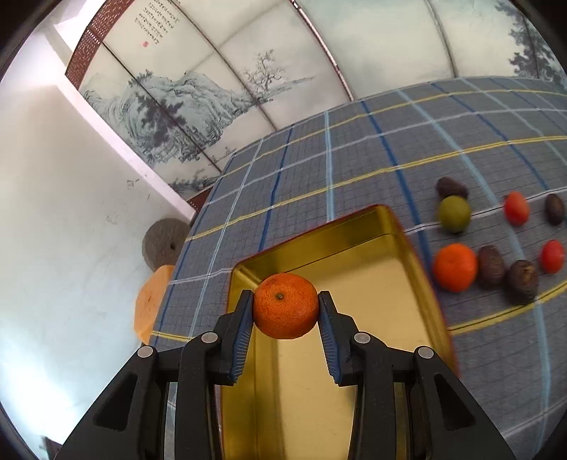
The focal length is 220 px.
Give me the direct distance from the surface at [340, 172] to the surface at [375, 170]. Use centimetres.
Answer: 5.8 cm
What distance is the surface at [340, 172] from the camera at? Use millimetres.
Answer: 323 mm
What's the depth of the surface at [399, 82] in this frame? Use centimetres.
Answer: 60.3 cm
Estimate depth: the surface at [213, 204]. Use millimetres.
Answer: 503 mm
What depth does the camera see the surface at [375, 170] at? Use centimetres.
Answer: 28.5 cm
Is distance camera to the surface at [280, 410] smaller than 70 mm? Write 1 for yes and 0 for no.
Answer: 0
